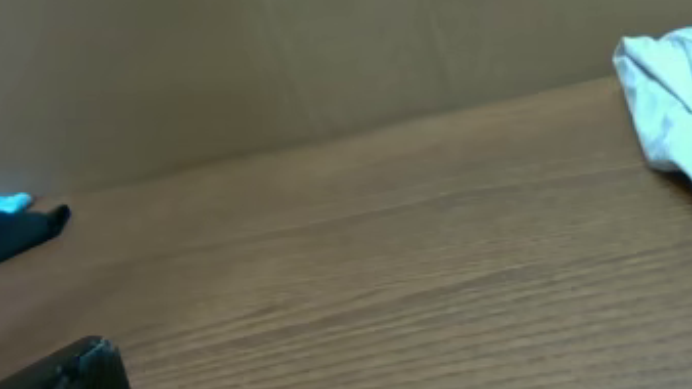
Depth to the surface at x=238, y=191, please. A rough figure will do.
65 centimetres.

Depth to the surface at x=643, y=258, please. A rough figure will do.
37 centimetres.

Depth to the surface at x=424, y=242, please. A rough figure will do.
46 centimetres.

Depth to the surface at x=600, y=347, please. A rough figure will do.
33 centimetres.

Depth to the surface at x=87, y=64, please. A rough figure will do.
71 centimetres.

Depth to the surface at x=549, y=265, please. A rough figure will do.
40 centimetres.

